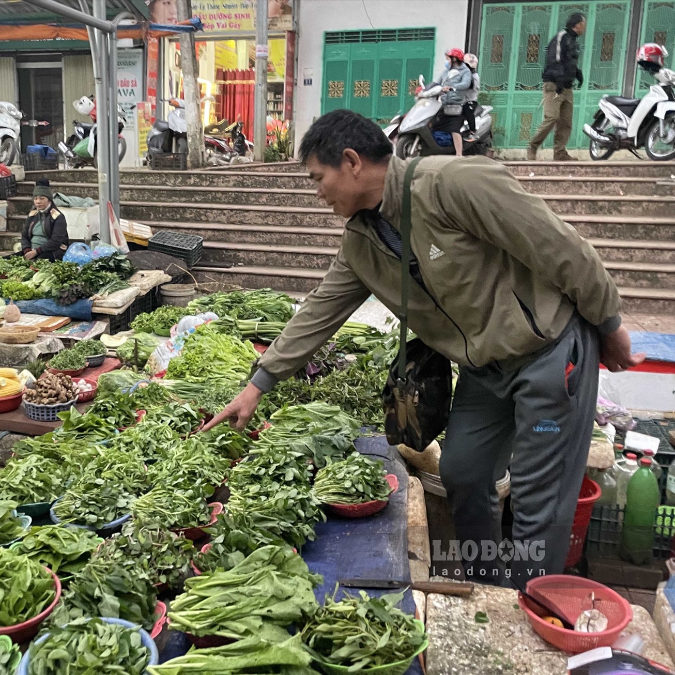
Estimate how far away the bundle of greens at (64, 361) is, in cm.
565.2
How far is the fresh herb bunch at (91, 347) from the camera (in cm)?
603.1
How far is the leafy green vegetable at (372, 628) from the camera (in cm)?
185.2
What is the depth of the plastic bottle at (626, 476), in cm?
373.8
